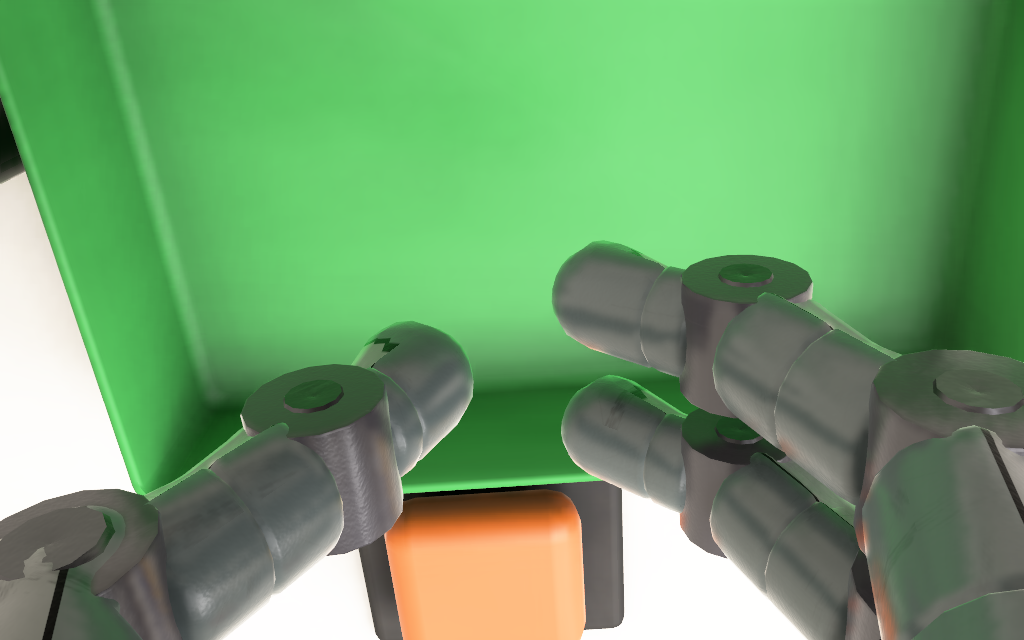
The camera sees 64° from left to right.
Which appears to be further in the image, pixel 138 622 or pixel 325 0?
pixel 325 0

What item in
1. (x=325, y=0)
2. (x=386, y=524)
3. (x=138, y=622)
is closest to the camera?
(x=138, y=622)

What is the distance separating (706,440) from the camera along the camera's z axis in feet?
0.37

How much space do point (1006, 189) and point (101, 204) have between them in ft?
0.74

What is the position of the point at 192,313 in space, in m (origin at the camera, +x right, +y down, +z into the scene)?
(-0.093, -0.002, 0.239)

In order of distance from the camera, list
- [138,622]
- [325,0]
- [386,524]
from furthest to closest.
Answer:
[325,0] > [386,524] > [138,622]

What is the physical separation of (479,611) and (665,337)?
0.17 m

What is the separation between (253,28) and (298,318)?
0.08 meters

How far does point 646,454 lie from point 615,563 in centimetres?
17.2

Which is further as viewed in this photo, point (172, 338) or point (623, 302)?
point (172, 338)

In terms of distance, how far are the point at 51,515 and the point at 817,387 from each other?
0.260 ft

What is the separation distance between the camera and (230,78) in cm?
21.0

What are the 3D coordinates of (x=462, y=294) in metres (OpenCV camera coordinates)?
(-0.014, -0.007, 0.237)

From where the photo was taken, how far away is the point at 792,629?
299 millimetres

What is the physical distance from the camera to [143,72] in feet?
0.69

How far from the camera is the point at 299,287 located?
23.6 cm

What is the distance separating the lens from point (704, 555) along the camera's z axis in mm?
284

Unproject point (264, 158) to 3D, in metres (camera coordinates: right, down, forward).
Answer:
(-0.066, -0.043, 0.219)

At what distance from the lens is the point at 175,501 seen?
0.09m

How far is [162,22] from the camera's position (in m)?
0.20

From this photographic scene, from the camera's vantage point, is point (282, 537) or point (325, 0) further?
point (325, 0)

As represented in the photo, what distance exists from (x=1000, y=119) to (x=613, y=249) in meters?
0.15

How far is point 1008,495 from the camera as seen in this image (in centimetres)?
6.0
